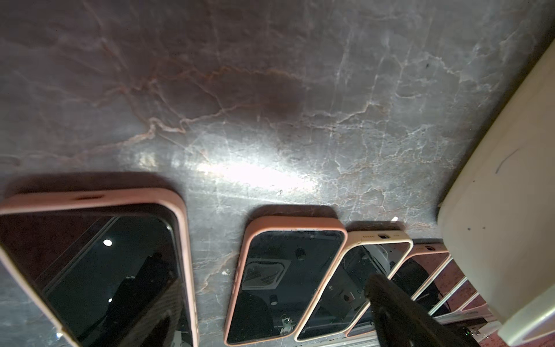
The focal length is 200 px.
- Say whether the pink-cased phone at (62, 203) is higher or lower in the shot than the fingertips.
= higher
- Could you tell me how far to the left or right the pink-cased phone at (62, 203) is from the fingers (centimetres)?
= 9.3 to the left
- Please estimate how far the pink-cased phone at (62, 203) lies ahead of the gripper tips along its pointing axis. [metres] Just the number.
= 0.008
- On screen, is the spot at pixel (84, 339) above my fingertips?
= no
